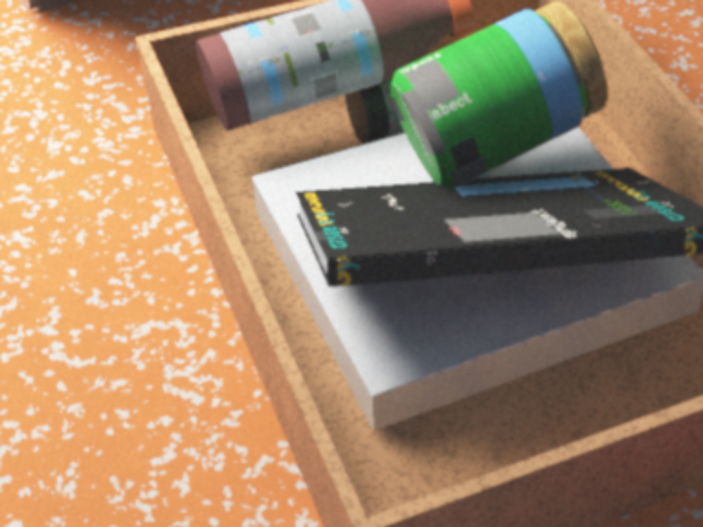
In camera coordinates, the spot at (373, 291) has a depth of 26.1 in.
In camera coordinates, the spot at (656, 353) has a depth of 26.1 in.
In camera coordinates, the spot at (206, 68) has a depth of 28.9 in.
